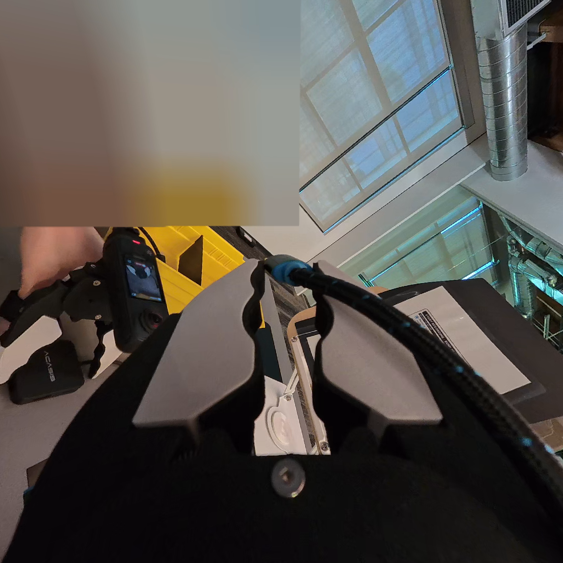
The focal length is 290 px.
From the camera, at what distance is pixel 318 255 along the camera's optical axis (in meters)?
3.971

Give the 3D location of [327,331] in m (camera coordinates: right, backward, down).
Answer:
(0.015, -0.091, 0.016)

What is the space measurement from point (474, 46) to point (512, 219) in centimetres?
169.7

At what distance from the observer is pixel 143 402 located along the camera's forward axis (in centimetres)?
6.9

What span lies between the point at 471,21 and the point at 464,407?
12.426ft

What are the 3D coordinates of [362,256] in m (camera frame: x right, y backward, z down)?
(1.126, -3.851, -0.349)

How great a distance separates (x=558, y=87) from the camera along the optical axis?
261.9 centimetres

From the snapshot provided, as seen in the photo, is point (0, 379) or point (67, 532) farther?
point (0, 379)

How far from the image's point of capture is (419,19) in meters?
2.509

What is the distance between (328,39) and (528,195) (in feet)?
7.938

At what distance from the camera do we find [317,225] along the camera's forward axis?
12.159 ft

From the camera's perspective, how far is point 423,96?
2.960m

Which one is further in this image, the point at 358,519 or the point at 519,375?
the point at 519,375

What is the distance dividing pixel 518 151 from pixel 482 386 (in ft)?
12.124

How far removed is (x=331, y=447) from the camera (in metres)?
0.371

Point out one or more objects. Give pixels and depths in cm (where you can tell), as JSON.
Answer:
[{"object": "switch", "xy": [46, 373], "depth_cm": 31.0}, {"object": "black braided HDMI cable", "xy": [430, 347]}, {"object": "white sheet", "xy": [467, 351]}, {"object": "yellow bin", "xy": [191, 263], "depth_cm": 59.1}]

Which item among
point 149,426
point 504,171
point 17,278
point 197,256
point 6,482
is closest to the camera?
point 149,426

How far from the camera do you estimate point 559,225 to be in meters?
2.425
